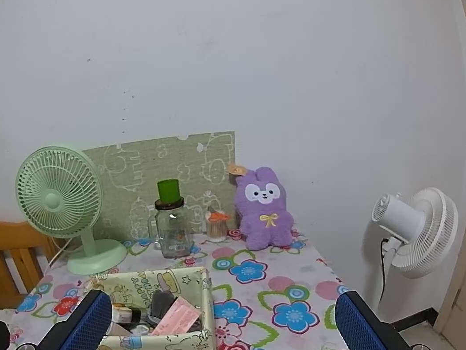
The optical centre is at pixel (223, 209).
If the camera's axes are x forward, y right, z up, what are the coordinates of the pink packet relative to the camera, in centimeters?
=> (36.1, -6.3, -14.5)
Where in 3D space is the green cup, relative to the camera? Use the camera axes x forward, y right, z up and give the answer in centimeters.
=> (62.5, -12.4, 5.7)
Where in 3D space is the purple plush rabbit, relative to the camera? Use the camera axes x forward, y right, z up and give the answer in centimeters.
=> (67.1, 10.5, 1.3)
